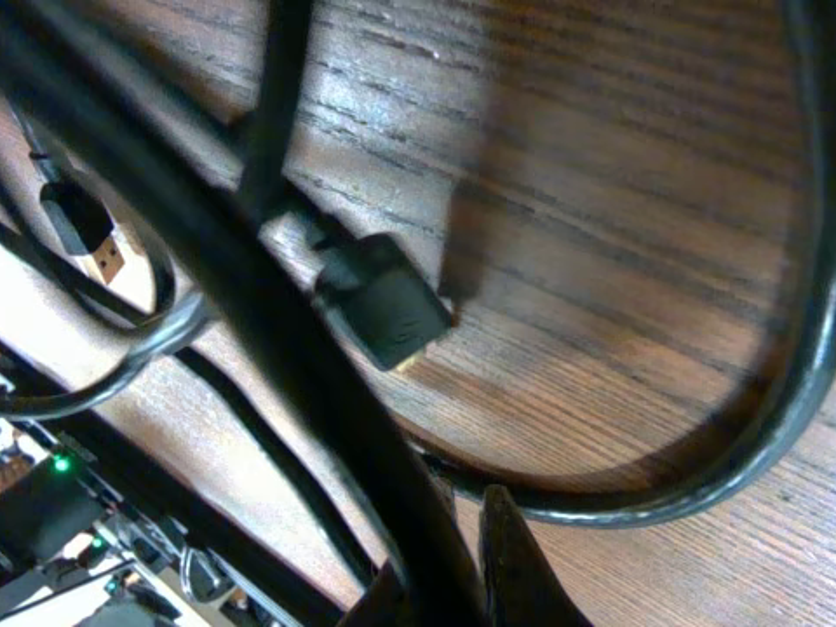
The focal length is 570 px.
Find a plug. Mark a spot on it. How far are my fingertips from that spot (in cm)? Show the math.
Where the fingertips would meet: pixel (473, 519), depth: about 9.5 cm
Plug: pixel (377, 298), depth: about 8.7 cm
Forward = object depth - fingertip depth = 8.7 - 9.5 = -0.8 cm
Right of the fingertips: about -1.5 cm
Down from the fingertips: about -3.7 cm
Straight-line distance = sqrt(forward^2 + right^2 + down^2) = sqrt((-0.8)^2 + (-1.5)^2 + (-3.7)^2) = 4.1 cm
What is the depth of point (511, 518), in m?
0.079
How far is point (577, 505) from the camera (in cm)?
11.1
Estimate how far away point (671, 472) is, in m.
0.091
